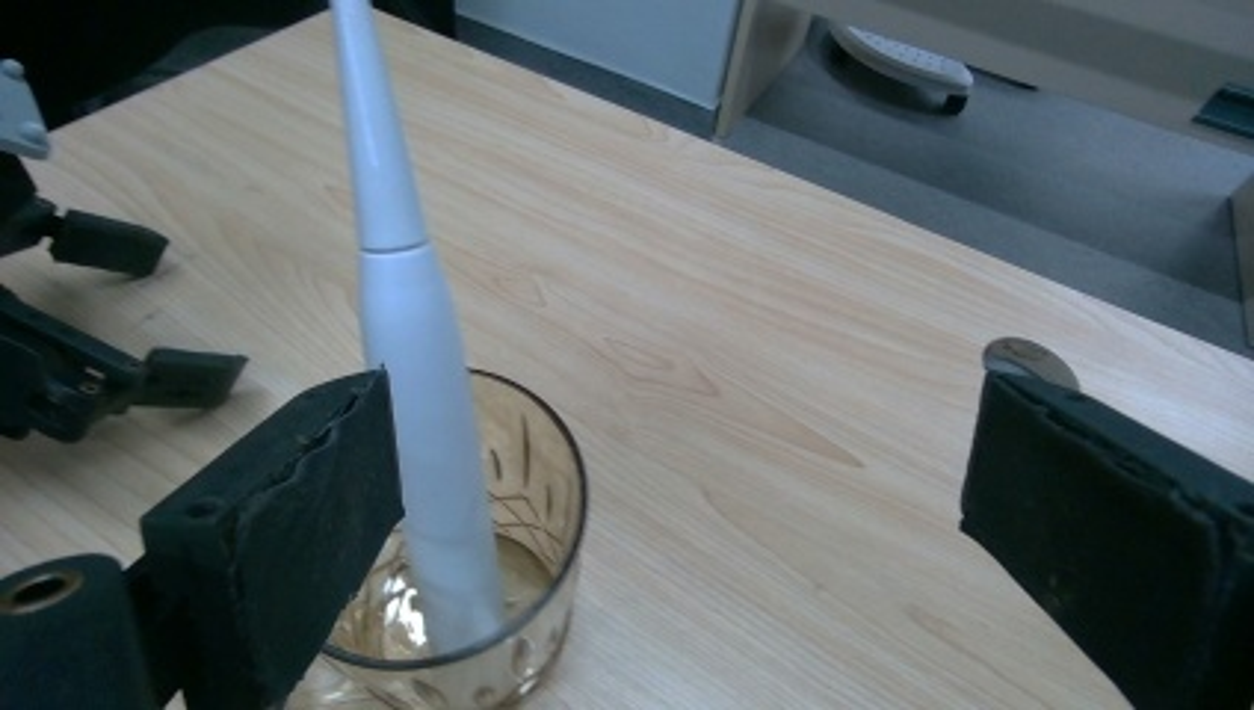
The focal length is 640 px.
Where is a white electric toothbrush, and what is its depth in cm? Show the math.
Pixel: (412, 332)
Endpoints: (364, 332), (453, 313)
Size in pixels = sqrt((453 - 364)**2 + (332 - 313)**2) = 91 px
Physical size ~ 2.1 cm
Distance from the camera = focal length * physical size / size in pixels = 640 * 2.1 / 91 = 14.8 cm
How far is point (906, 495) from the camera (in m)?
0.279
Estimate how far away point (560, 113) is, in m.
0.436
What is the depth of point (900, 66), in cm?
153.1
